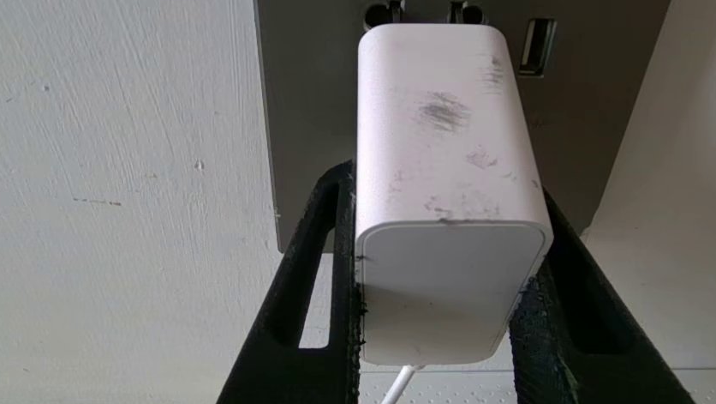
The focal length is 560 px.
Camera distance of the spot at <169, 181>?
15.4cm
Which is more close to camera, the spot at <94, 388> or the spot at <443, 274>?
The spot at <443, 274>
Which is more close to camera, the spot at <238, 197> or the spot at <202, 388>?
The spot at <238, 197>
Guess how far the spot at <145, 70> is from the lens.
13.4cm
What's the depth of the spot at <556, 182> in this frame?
14.4cm
